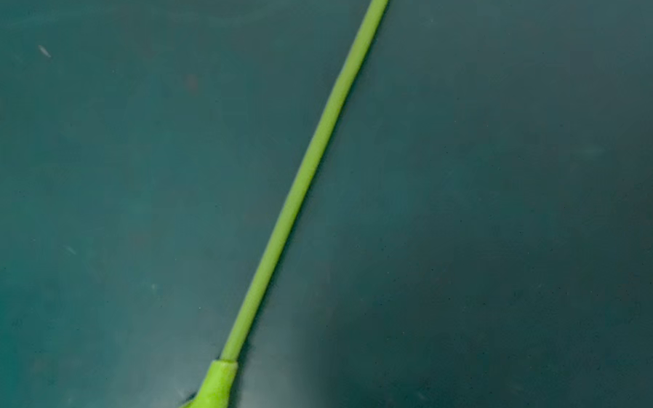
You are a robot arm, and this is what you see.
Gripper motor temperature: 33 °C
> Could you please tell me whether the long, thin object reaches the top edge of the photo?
Yes, it does.
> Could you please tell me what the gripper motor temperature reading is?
The gripper motor temperature is 33 °C.
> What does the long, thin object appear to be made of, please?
It seems to be made of smooth plastic or a rubbery material.
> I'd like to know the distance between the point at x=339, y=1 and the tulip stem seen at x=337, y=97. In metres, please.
They're about 0.029 m apart.
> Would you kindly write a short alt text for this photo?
A slender, bright green rod with a thicker lower end lies diagonally across a dark teal surface.
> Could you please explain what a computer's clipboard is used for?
It temporarily holds copied or cut content so that it can be pasted somewhere else.
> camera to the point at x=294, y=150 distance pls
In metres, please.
Maybe 0.146 m.
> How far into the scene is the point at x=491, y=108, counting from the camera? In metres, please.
The point at x=491, y=108 sits about 0.142 m away.
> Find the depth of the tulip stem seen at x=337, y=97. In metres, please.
Close to 0.145 m.
